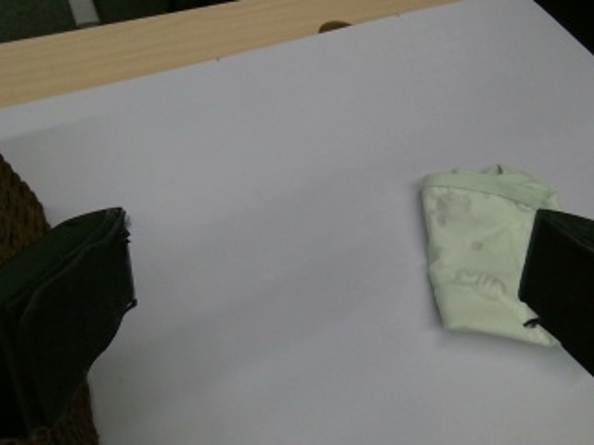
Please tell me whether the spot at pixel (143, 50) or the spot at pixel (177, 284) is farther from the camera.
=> The spot at pixel (143, 50)
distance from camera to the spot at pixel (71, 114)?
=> Roughly 30.6 centimetres
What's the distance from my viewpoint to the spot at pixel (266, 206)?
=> Roughly 29.6 centimetres
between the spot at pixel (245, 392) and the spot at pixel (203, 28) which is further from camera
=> The spot at pixel (203, 28)
